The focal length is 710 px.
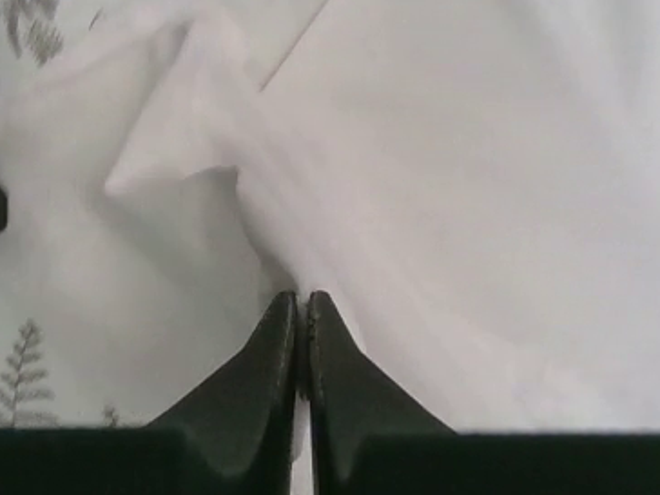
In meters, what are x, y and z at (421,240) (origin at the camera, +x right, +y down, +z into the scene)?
(0.028, -0.002, 0.219)

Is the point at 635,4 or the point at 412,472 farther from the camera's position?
the point at 635,4

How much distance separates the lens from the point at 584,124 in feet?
0.717

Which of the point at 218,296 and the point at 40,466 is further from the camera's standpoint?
the point at 218,296

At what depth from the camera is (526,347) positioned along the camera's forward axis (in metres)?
0.222

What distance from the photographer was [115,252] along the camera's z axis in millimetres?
215

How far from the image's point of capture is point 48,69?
0.693ft

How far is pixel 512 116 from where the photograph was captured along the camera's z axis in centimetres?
21.7

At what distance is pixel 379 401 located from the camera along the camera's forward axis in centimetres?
8.9

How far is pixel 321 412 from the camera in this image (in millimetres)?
87

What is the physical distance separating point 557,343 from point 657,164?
6.3 centimetres

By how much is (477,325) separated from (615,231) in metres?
0.051

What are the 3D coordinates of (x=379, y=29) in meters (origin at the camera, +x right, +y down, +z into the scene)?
(0.015, -0.066, 0.214)

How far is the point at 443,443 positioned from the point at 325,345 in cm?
7.7

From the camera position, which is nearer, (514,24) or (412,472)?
(412,472)

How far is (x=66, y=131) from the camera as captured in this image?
0.212m

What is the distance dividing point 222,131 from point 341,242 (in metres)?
0.049

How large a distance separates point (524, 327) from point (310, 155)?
0.276 feet

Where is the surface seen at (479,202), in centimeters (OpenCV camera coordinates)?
(4.5, -1.4, 21.8)

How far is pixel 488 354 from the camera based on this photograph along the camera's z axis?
220mm

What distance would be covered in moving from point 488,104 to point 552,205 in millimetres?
37
